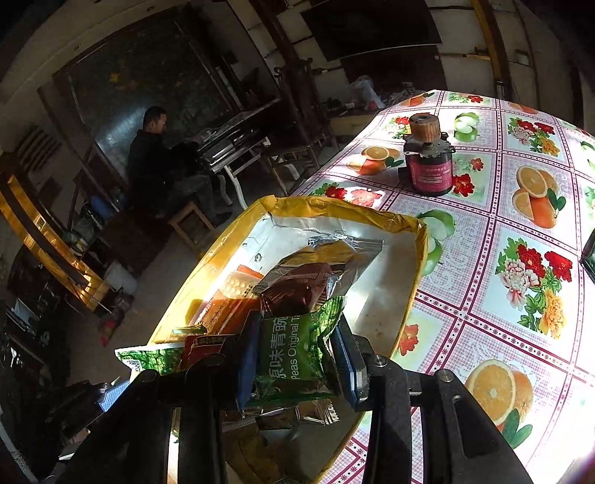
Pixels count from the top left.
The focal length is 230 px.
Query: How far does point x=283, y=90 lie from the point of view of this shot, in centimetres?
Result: 106.7
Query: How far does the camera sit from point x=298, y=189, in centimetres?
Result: 34.2
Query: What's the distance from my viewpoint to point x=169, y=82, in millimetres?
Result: 1961
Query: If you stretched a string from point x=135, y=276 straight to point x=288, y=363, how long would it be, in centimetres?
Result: 292.8
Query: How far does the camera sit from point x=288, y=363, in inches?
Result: 3.7
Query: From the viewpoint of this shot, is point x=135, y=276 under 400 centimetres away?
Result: Yep
